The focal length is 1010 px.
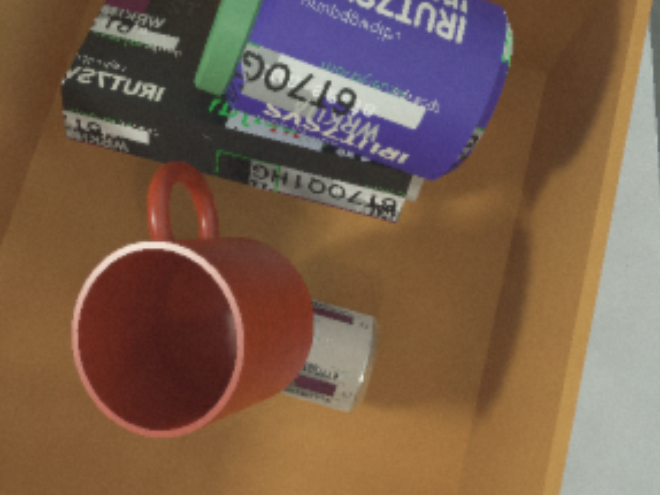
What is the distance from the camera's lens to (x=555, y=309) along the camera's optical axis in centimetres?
46.0

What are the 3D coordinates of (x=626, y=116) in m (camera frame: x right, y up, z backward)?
(0.128, 0.057, -0.447)

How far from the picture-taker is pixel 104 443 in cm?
55.6

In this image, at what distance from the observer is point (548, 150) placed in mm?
567

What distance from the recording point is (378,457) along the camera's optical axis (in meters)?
0.567

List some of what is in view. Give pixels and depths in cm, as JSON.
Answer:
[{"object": "jar", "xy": [355, 51], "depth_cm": 42.1}, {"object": "mug", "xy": [182, 321], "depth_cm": 51.6}]

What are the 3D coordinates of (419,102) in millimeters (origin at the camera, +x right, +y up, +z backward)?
(38, 62, -431)

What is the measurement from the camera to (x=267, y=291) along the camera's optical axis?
0.452m

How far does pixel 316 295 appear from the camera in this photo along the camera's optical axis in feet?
1.925

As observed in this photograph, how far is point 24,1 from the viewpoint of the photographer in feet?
1.655

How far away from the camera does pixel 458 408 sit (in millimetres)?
578
